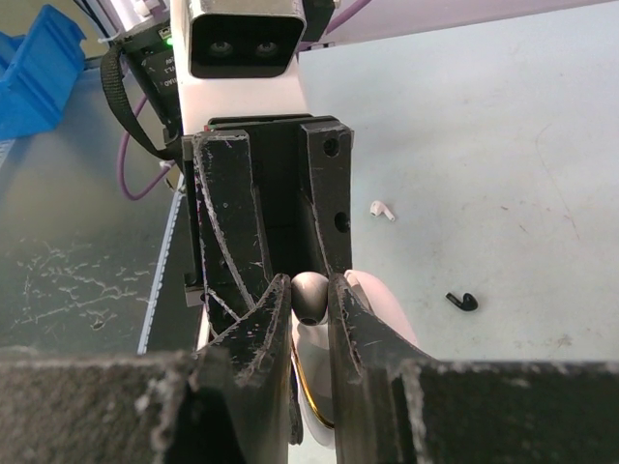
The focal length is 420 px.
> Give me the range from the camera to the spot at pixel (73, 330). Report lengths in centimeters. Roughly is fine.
48 cm
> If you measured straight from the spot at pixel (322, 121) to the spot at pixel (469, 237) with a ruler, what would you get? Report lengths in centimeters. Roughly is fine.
32 cm
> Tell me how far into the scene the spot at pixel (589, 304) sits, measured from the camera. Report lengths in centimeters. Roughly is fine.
39 cm
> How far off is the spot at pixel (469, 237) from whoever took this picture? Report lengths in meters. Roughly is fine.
0.45 m
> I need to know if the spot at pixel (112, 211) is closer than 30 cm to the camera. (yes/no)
No
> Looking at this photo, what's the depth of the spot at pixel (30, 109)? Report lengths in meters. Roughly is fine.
0.68 m
